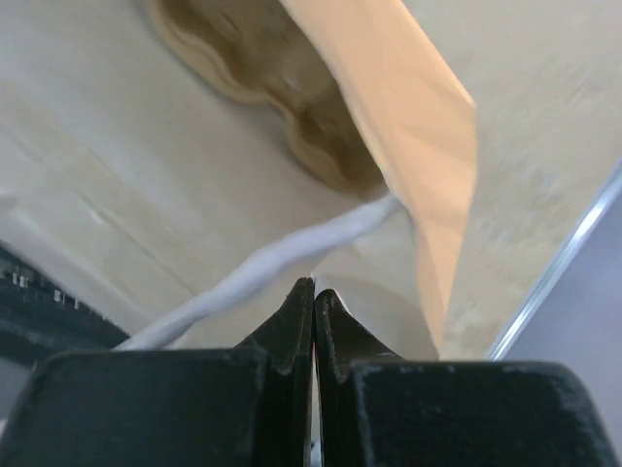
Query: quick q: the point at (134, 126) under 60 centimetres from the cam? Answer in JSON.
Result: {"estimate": true}
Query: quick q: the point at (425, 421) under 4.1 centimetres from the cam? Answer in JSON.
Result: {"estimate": true}
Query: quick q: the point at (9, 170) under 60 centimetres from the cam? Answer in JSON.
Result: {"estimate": true}
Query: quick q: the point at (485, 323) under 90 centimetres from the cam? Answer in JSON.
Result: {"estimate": true}
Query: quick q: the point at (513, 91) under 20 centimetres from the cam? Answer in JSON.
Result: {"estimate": false}
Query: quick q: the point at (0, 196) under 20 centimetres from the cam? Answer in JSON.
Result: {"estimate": false}
